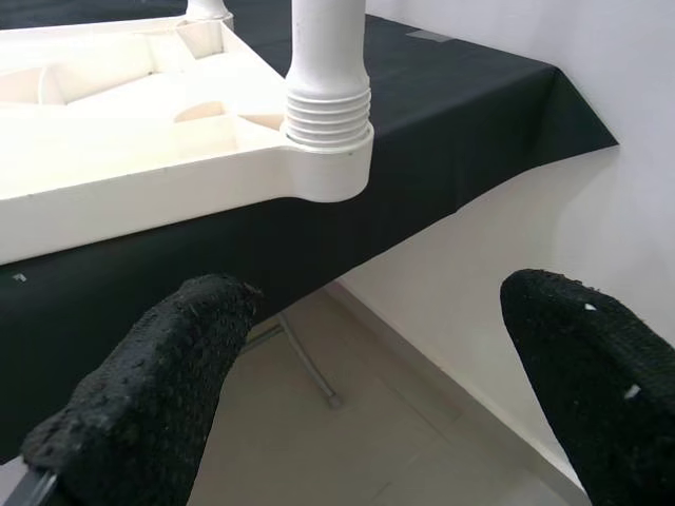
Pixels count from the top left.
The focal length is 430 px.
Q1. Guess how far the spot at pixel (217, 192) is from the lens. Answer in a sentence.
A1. Measured from the camera, the spot at pixel (217, 192) is 9.2 inches away.

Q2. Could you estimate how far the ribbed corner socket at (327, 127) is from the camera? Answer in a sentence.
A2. Relative to the camera, the ribbed corner socket at (327, 127) sits at a depth of 8.9 inches.

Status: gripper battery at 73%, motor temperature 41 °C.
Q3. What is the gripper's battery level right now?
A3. 73%

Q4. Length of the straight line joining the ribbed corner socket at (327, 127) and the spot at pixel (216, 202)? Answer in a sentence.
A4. The 3D distance between the ribbed corner socket at (327, 127) and the spot at pixel (216, 202) comes to 2.9 inches.

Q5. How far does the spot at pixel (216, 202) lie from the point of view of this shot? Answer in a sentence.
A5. The camera's distance to the spot at pixel (216, 202) comes out to 9.4 inches.

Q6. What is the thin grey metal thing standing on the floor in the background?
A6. It looks like the leg of a folding table or stand.

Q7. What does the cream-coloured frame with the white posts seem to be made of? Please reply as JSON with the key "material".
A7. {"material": "plastic"}

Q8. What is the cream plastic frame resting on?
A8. A table with a black cover

